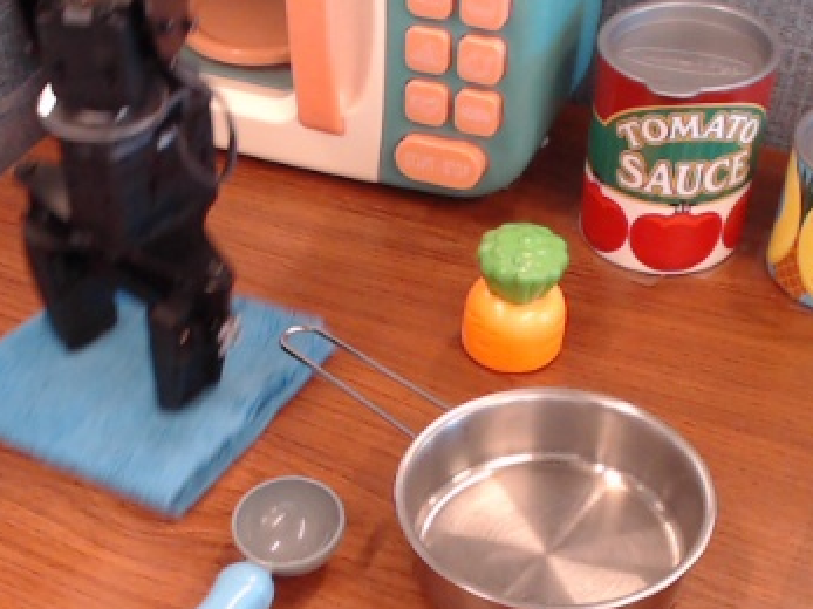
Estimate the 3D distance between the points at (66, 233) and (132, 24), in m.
0.10
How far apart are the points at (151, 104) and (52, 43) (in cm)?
3.5
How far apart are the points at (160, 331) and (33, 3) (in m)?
0.11
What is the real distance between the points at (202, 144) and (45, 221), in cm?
6.9
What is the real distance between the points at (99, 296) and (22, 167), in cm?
5.5
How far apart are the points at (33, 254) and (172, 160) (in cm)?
7.1
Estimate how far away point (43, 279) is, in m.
0.52
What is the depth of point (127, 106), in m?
0.44
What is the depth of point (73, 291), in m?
0.53
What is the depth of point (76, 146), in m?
0.46
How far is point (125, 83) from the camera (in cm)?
43.8
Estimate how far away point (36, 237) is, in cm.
50.5
